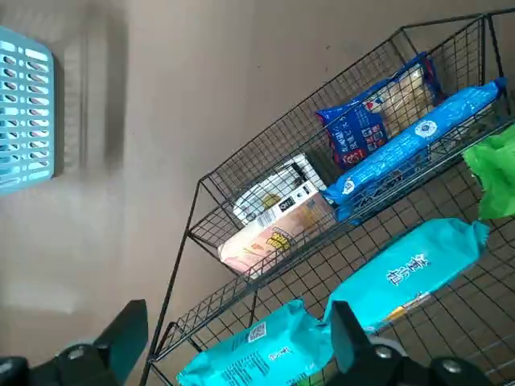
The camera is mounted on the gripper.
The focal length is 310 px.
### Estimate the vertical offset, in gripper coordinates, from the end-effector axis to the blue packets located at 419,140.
9.3 cm up.

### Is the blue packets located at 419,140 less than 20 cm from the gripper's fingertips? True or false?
False.

